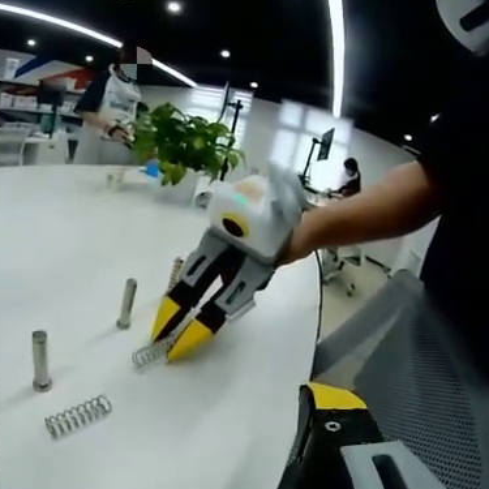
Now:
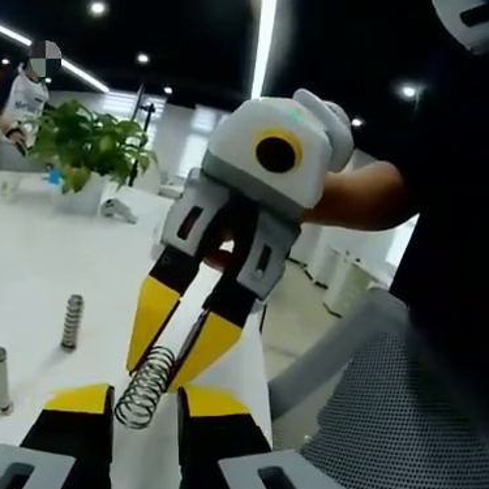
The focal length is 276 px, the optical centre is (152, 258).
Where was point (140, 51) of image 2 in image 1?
[222, 48]
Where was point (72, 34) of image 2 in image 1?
[152, 33]
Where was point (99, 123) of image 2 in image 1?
[192, 124]
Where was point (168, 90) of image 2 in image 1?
[254, 85]
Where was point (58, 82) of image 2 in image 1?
[145, 78]
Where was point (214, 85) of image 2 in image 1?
[297, 80]
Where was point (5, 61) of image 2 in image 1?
[90, 58]
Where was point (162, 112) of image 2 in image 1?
[250, 107]
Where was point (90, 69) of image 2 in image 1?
[176, 65]
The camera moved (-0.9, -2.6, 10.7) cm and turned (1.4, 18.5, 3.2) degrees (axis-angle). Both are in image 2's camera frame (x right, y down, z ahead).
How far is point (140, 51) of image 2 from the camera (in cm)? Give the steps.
In image 1: (222, 48)
Lens distortion: too large to triangulate
Estimated depth ≈ 339.6 cm
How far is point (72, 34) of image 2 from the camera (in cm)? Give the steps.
In image 1: (152, 33)
Lens distortion: too large to triangulate
Estimated depth ≈ 311.4 cm
